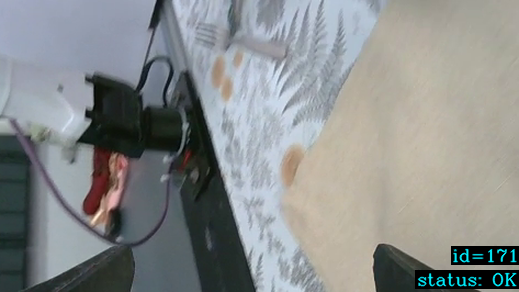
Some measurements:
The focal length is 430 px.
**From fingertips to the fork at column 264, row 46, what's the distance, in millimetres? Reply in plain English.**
Distance from the fingertips to the fork at column 264, row 46: 318 mm.

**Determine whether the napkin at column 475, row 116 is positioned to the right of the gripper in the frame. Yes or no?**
Yes.

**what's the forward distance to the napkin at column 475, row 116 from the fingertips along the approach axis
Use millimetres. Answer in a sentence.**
Looking down the gripper's axis, the fingertips are behind the napkin at column 475, row 116 by 92 mm.

